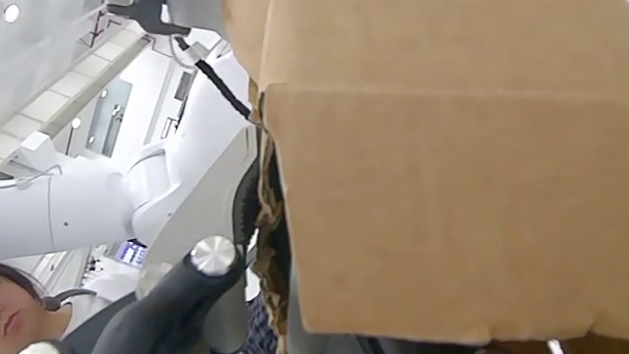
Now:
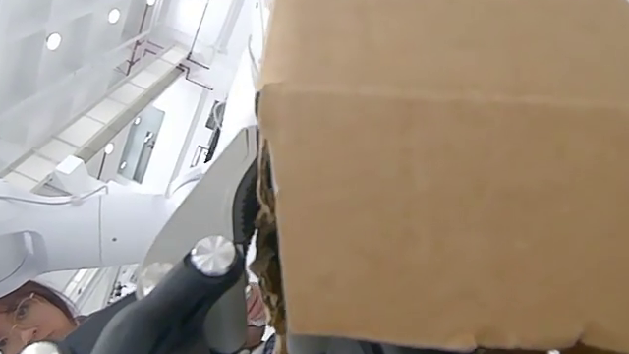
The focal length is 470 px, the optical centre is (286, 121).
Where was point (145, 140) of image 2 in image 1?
[113, 113]
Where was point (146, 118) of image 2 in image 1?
[113, 91]
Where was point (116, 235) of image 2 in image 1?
[68, 219]
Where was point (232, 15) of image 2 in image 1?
out of view
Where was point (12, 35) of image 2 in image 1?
out of view
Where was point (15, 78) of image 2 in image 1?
out of view
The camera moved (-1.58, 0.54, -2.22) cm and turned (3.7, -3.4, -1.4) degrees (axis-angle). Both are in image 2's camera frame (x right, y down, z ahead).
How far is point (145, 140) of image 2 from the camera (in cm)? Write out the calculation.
Match in image 1: (113, 113)
Lens distortion: small
Without the rotation = (113, 113) rotated by (-3.7, 3.4, 1.4) degrees = (144, 139)
Disparity in x = 144 − 145 = -1 px, too small to triangulate
Depth ≈ 627.6 cm
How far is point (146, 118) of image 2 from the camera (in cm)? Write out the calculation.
Match in image 1: (113, 91)
Lens distortion: small
Without the rotation = (113, 91) rotated by (-3.7, 3.4, 1.4) degrees = (145, 118)
Disparity in x = 145 − 146 = -1 px, too small to triangulate
Depth ≈ 632.5 cm
